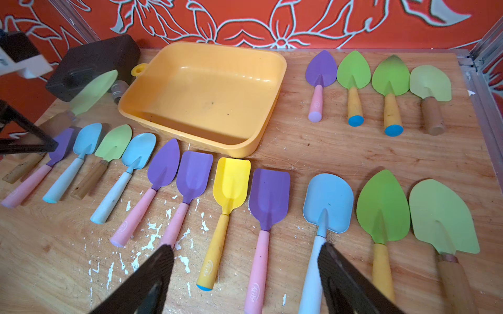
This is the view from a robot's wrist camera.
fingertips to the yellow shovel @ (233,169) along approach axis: 0.236 meters
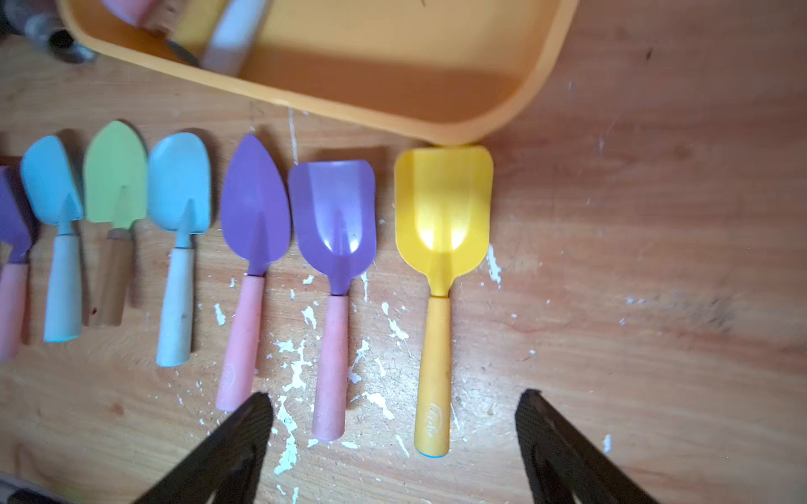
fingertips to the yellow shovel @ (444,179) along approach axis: 0.141 meters
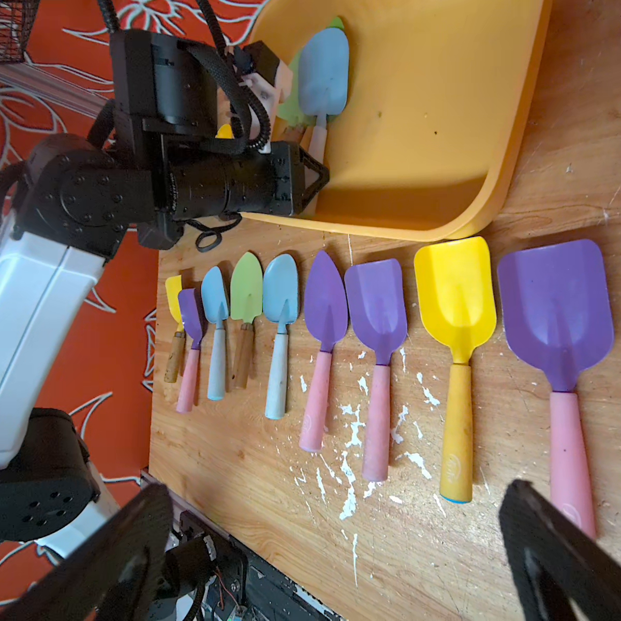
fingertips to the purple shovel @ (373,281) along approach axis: 0.275 meters
